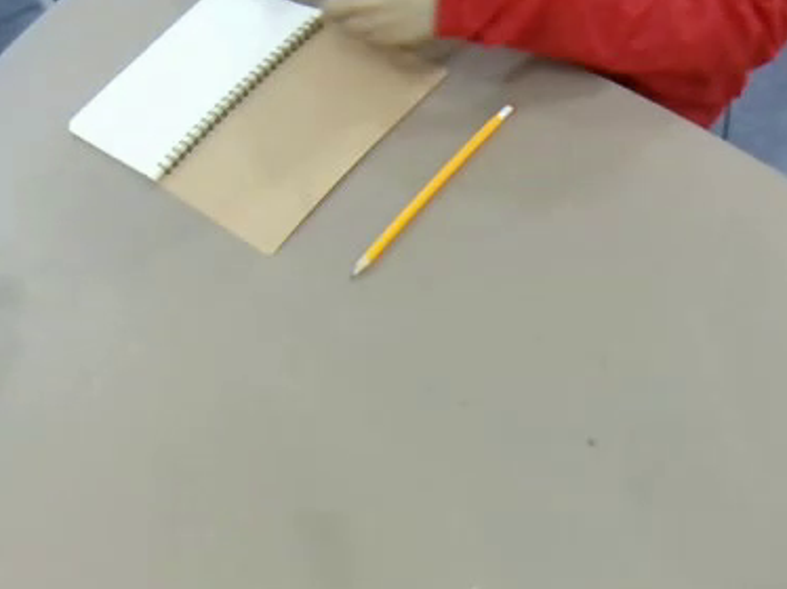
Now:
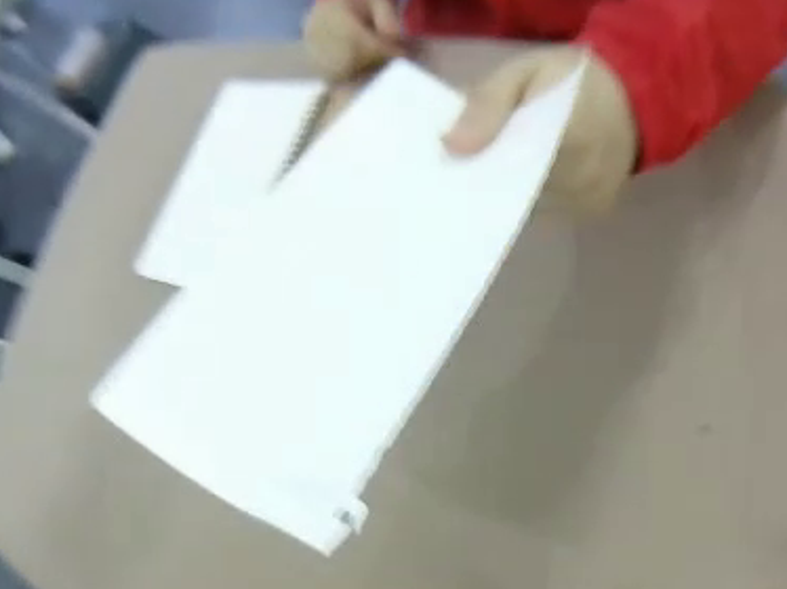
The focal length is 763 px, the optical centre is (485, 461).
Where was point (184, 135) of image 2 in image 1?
[156, 9]
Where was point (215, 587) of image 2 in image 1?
[40, 464]
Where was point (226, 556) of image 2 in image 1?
[60, 435]
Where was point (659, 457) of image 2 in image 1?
[535, 457]
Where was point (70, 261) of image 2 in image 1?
out of view
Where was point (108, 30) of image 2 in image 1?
out of view
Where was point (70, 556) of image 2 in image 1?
out of view
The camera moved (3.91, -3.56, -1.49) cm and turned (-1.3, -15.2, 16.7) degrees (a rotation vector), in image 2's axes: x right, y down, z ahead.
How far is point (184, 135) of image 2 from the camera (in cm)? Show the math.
Same point in image 1: (156, 9)
Lens distortion: too large to triangulate
Estimated depth ≈ 68.6 cm
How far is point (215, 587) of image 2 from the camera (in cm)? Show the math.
Same point in image 1: (40, 464)
Lens distortion: too large to triangulate
Estimated depth ≈ 56.4 cm
